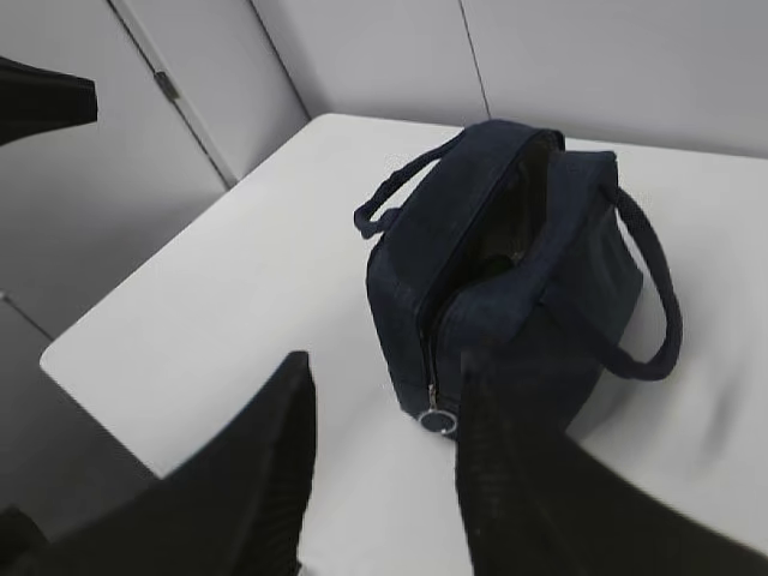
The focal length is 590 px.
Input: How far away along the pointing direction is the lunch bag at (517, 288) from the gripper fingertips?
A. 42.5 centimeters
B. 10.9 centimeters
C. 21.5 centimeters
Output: C. 21.5 centimeters
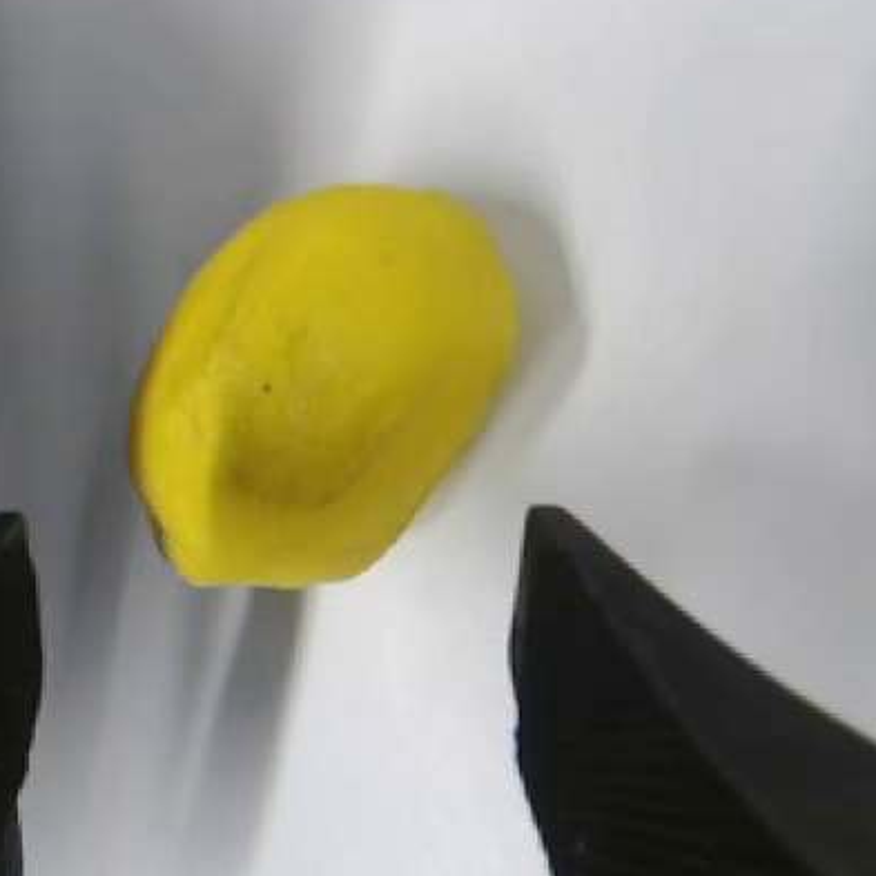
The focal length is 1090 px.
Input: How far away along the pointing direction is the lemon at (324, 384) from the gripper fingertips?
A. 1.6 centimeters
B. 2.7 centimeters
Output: B. 2.7 centimeters
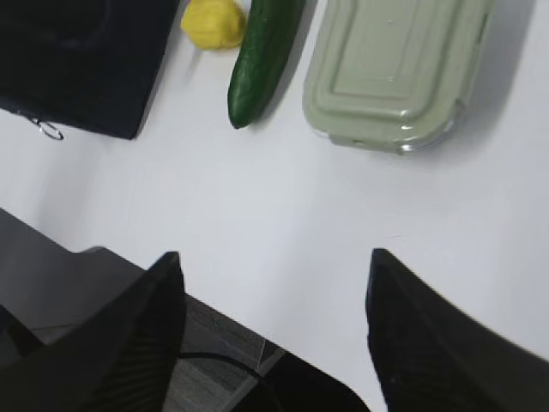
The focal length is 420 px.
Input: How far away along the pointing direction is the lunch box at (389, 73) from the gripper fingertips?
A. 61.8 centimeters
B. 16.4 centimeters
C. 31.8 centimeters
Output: B. 16.4 centimeters
